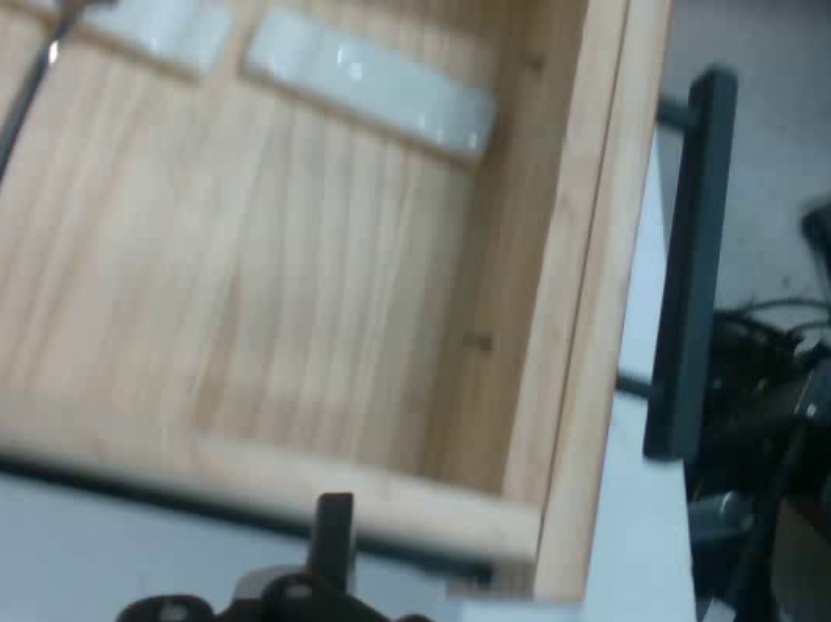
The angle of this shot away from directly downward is 23 degrees.
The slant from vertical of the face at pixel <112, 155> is 89 degrees.
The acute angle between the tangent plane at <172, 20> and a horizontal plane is 2 degrees.
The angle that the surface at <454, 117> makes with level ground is 3 degrees.
